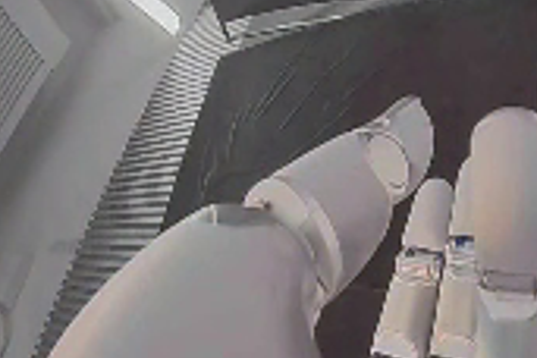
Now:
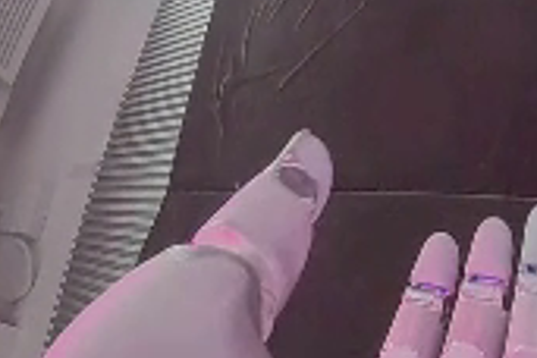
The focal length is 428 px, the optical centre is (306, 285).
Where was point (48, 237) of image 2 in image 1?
[22, 308]
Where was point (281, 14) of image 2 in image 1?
[264, 117]
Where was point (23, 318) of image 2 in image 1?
out of view
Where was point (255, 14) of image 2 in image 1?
[241, 115]
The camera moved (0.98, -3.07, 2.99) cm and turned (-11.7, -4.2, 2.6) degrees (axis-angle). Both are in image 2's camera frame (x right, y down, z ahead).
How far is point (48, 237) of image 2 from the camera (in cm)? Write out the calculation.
Same point in image 1: (22, 308)
Lens distortion: too large to triangulate
Estimated depth ≈ 159.5 cm
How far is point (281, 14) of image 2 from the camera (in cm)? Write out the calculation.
Same point in image 1: (264, 117)
Lens distortion: too large to triangulate
Estimated depth ≈ 105.3 cm
